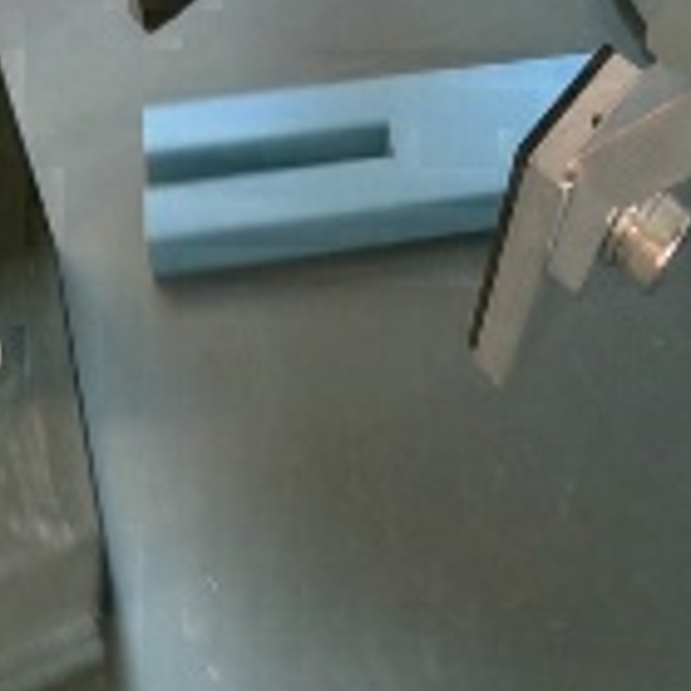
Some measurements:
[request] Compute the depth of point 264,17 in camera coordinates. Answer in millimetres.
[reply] ~273 millimeters
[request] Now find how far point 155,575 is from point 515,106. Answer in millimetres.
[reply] ~150 millimeters
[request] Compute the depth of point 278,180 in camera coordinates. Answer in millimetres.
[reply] ~226 millimeters
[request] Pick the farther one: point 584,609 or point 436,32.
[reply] Point 436,32
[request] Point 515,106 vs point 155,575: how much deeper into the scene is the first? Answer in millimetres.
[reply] ~48 millimeters
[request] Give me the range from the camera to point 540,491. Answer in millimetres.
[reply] ~211 millimeters
